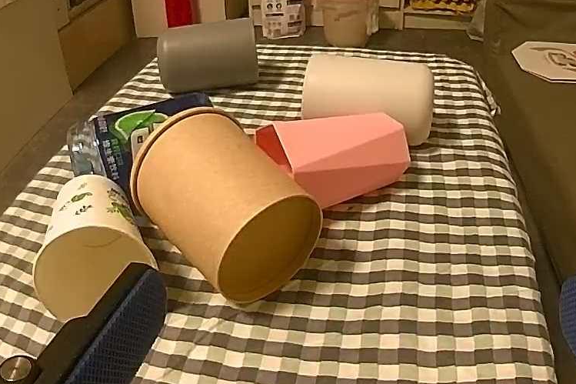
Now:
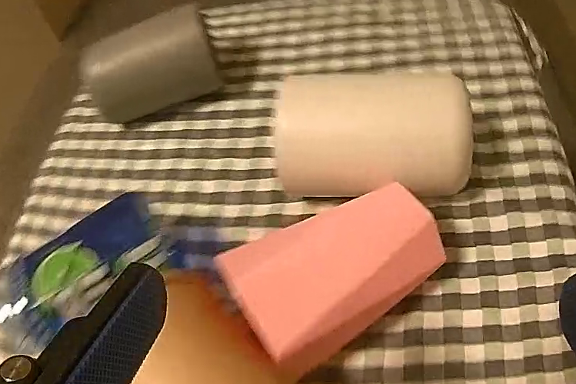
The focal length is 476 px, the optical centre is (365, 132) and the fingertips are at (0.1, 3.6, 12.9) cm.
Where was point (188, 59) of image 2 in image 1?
[239, 51]
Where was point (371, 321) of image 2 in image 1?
[355, 192]
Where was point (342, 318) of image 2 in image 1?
[337, 166]
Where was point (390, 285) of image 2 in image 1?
[371, 160]
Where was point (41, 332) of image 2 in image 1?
[110, 154]
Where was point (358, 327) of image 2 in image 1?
[346, 190]
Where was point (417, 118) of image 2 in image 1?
[397, 82]
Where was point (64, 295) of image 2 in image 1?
[139, 132]
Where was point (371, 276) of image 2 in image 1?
[358, 146]
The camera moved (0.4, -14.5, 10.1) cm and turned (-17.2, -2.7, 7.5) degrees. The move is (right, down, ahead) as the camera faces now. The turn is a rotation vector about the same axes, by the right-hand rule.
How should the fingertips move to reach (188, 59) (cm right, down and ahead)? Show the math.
Same point in image 1: (239, 51)
Lens distortion: small
With the camera's turn undone = (239, 51) rotated by (17.2, 2.7, -7.5) degrees = (232, -88)
Disparity in y = -88 - 59 = -147 px
Pixels from centre = -88 - 132 = -220 px
Depth = (focal length · move down - pixels from centre · move ahead) / disparity = (476 · (-14.5) - (-220) · 10.1) / (-147) = (-6902 - (-2222)) / (-147) = -4680 / (-147) = 31.8 cm
Right of the camera ≈ -12.6 cm
Down from the camera ≈ -5.2 cm
From the fingertips = (right, down, depth) - fingertips = (-12.6, -5.2, 31.8) - (0.1, 3.6, 12.9) = (-12.7, -8.8, 18.9) cm
Between the fingers? no
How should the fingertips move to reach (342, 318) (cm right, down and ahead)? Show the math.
Same point in image 1: (337, 166)
Lens distortion: small
With the camera's turn undone = (337, 166) rotated by (17.2, 2.7, -7.5) degrees = (354, 24)
Disparity in y = 24 - 318 = -294 px
Pixels from centre = 24 - 132 = -108 px
Depth = (focal length · move down - pixels from centre · move ahead) / disparity = (476 · (-14.5) - (-108) · 10.1) / (-294) = (-6902 - (-1090.8)) / (-294) = -5811.2 / (-294) = 19.8 cm
Right of the camera ≈ -1.0 cm
Down from the camera ≈ 8.2 cm
From the fingertips = (right, down, depth) - fingertips = (-1.0, 8.2, 19.8) - (0.1, 3.6, 12.9) = (-1.1, 4.6, 6.9) cm
Between the fingers? no
